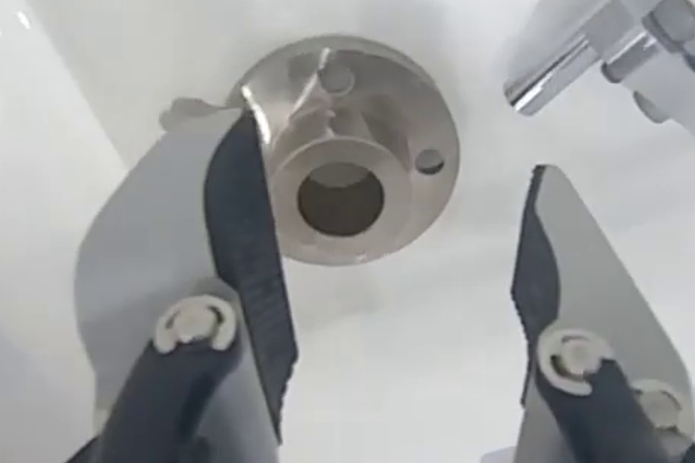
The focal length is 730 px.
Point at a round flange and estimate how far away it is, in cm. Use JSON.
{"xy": [361, 138], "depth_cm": 14.9}
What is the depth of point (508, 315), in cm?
20.0
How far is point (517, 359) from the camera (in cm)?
20.9
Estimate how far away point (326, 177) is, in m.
0.156
